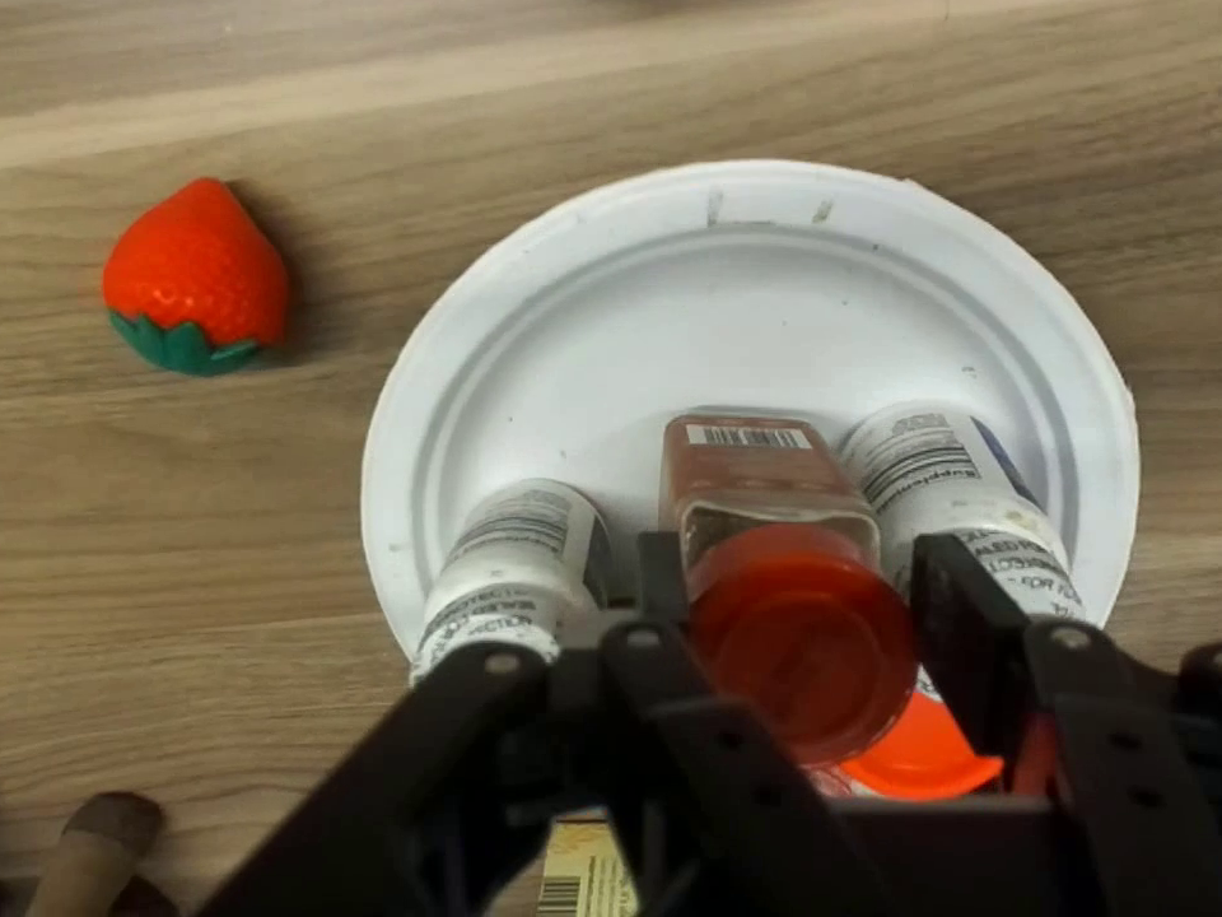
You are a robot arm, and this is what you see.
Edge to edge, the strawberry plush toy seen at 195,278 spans 4.2 cm.
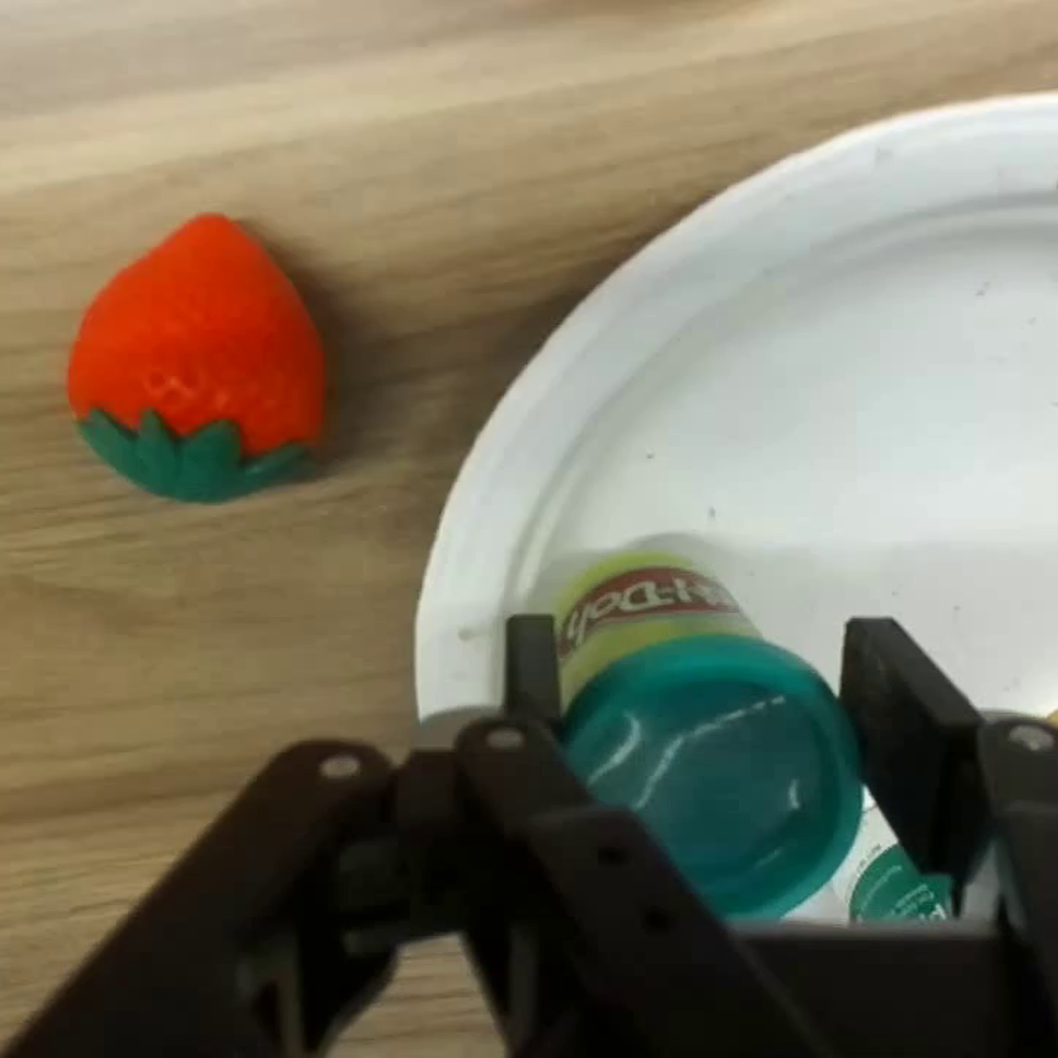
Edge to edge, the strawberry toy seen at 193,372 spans 4.2 cm.
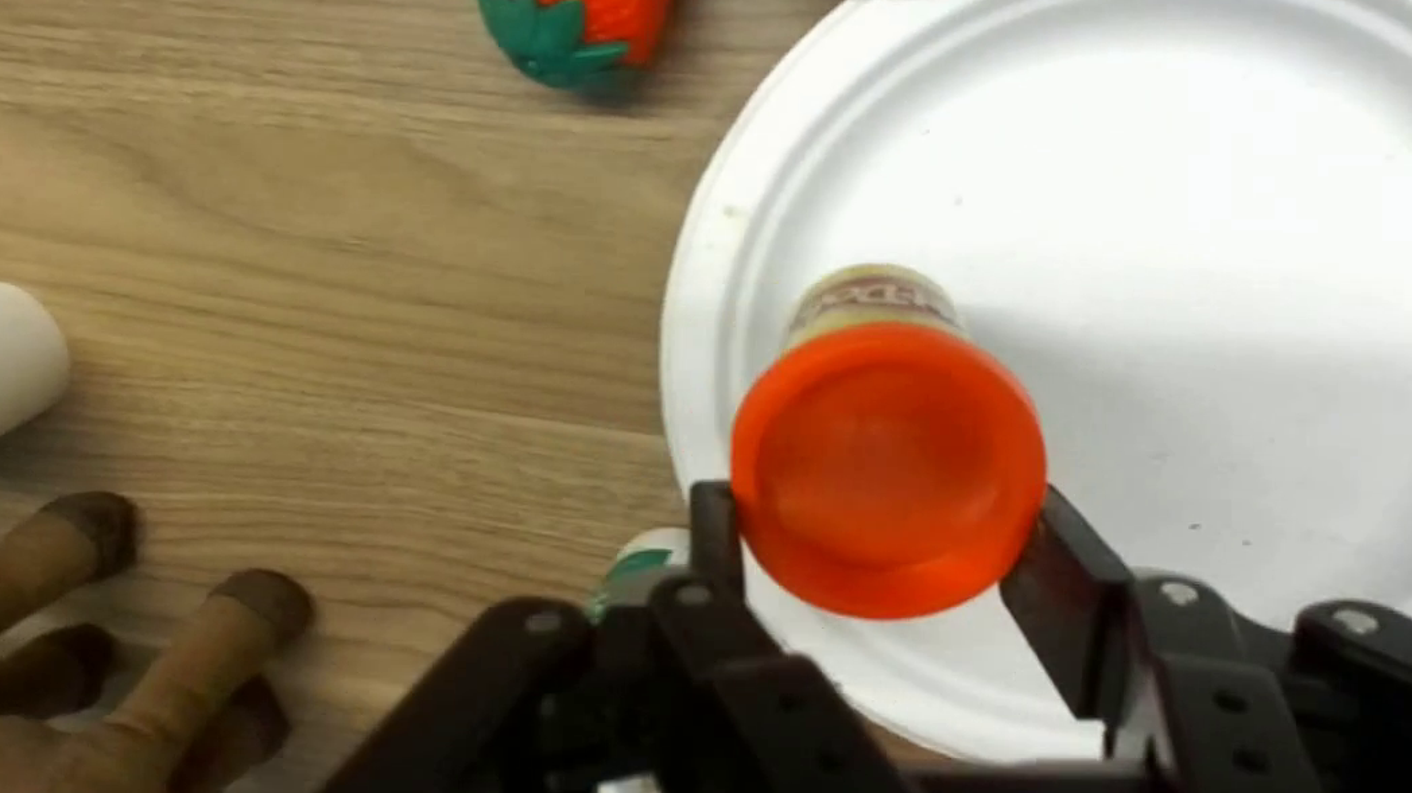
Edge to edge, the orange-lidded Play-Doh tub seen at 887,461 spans 4.8 cm.
